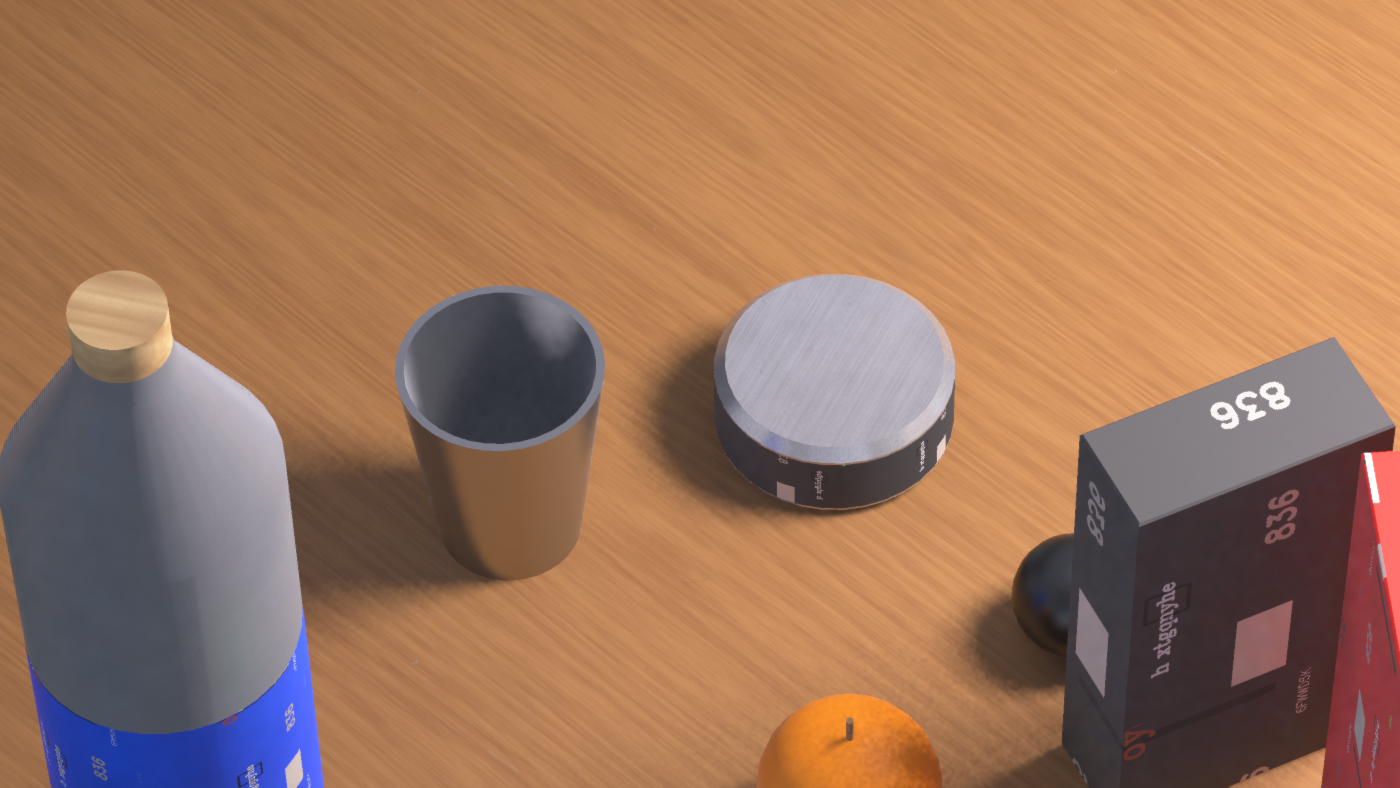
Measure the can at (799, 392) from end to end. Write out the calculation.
Physical span ≈ 8.4 cm
Endpoints: (714, 392), (954, 392)
Span in the image = 954 - 714 = 240 px
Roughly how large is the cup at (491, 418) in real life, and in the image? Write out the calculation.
Physical span ≈ 10.4 cm
Endpoints: (469, 570), (512, 286)
Span in the image = √((512 - 469)² + (570 - 286)²) = 287 px
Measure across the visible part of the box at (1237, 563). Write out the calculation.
Physical span ≈ 9.0 cm
Endpoints: (1073, 554), (1346, 570)
Span in the image = √((1346 - 1073)² + (570 - 554)²) = 273 px
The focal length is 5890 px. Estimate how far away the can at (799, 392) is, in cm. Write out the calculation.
Depth = focal length × physical span / span in the image = 5890 × 8.4 / 240 = 206.2 cm
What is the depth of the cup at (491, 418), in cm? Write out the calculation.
Depth = focal length × physical span / span in the image = 5890 × 10.4 / 287 = 213.4 cm
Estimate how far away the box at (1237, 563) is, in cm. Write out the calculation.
Depth = focal length × physical span / span in the image = 5890 × 9.0 / 273 = 194.2 cm
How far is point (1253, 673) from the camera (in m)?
1.947
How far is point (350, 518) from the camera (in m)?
2.072
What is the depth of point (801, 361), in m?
2.068
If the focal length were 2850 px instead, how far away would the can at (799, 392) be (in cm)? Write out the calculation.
Depth = focal length × physical span / span in the image = 2850 × 8.4 / 240 = 99.8 cm
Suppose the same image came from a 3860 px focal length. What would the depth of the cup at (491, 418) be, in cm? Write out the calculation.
Depth = focal length × physical span / span in the image = 3860 × 10.4 / 287 = 139.9 cm
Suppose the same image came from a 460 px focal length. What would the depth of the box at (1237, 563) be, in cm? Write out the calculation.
Depth = focal length × physical span / span in the image = 460 × 9.0 / 273 = 15.2 cm
